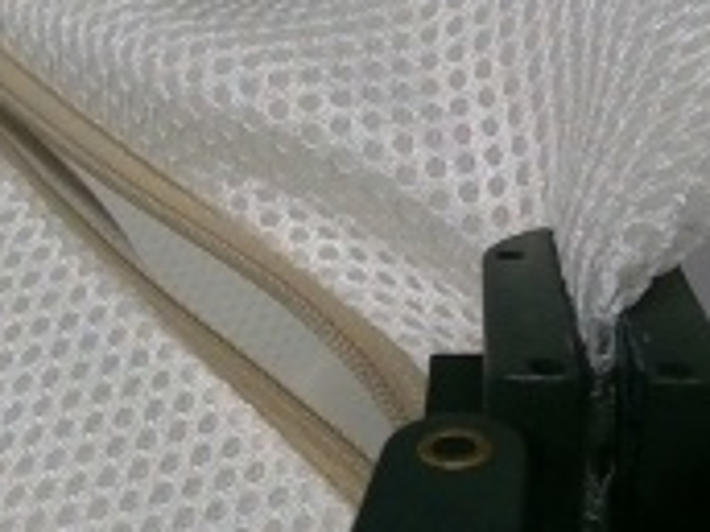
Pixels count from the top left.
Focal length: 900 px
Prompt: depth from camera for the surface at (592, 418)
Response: 86mm

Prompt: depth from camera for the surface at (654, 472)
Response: 75mm

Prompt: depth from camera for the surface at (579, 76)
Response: 116mm

